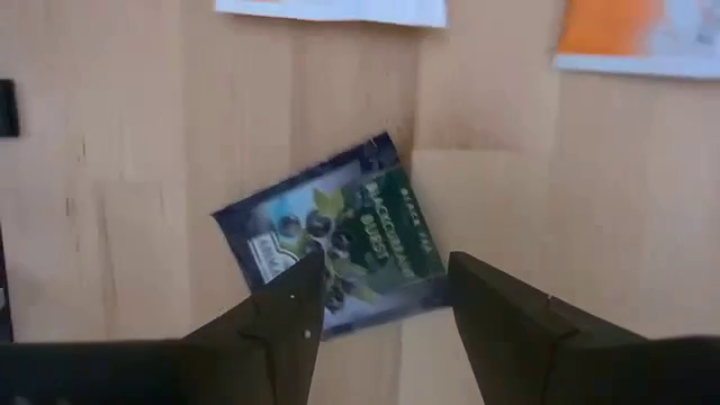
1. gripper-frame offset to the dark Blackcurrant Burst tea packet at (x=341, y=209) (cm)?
Left 1.7 cm / up 0.9 cm / forward 2.2 cm
